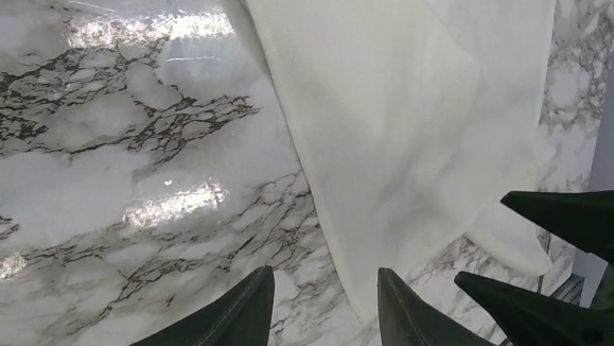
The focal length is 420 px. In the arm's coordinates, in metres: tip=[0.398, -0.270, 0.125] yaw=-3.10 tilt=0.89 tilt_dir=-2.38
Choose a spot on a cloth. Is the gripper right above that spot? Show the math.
Cloth: pixel (410, 125)
Going straight down, the gripper lands at: (198, 212)
Error right in the picture ~ 0.171 m
Error up in the picture ~ 0.033 m
Picture right, in the arm's axes = (cos(yaw), sin(yaw)) = (cos(-3.10), sin(-3.10)) = (-0.999, -0.042)
Picture up, in the arm's axes = (-sin(yaw), cos(yaw)) = (0.042, -0.999)
Move = error right * picture right + error up * picture up = 0.171 * (-0.999, -0.042) + 0.033 * (0.042, -0.999) = (-0.169, -0.040) m
Goal = tip + move = (0.398, -0.270) + (-0.169, -0.040) = (0.229, -0.310) m
Distance to move = sqrt((-0.169)**2 + (-0.040)**2) = 0.174 m
Lined up (within 0.02 m)? 0.174 >= 0.02, so no
